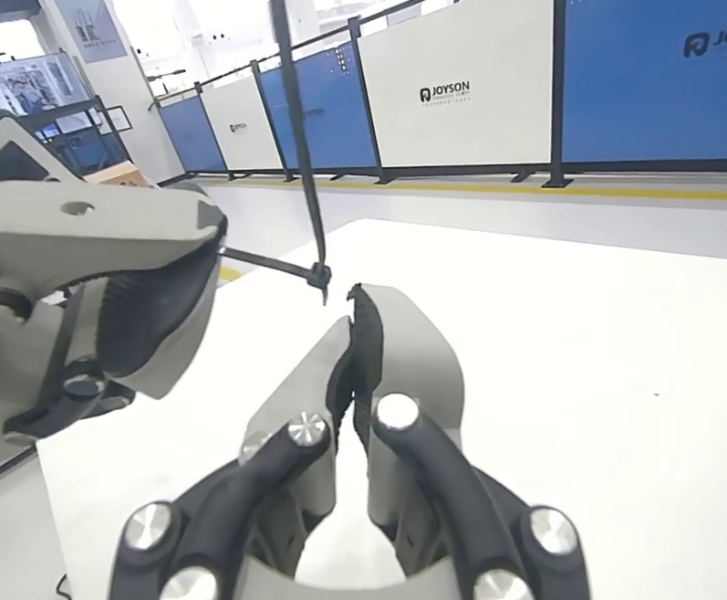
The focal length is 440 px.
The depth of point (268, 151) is 3976 millimetres.
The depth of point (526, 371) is 342 millimetres.
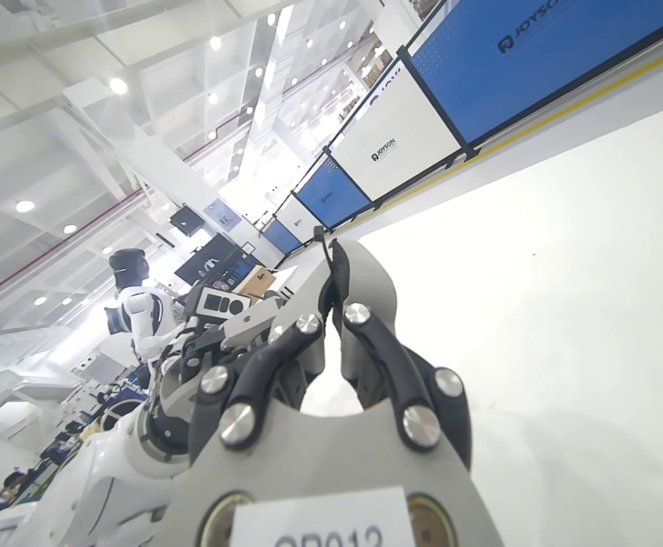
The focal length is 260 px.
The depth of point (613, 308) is 187 millimetres.
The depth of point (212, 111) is 4605 millimetres.
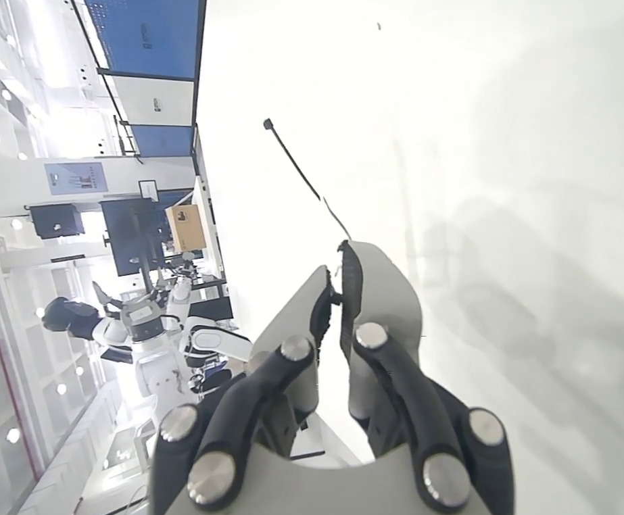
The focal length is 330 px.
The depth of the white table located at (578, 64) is 79 millimetres.
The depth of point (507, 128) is 99 millimetres.
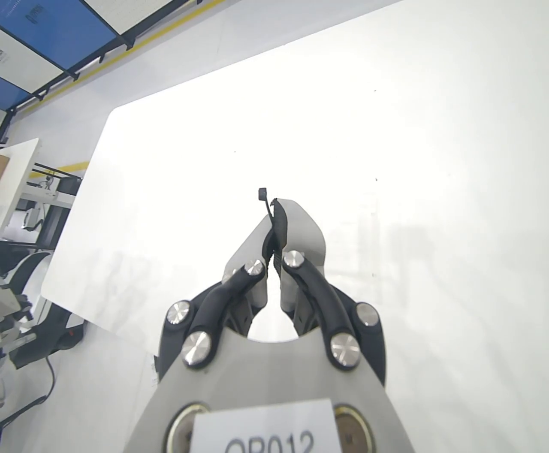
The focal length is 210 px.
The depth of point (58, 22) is 2007 millimetres.
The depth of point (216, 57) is 1569 millimetres.
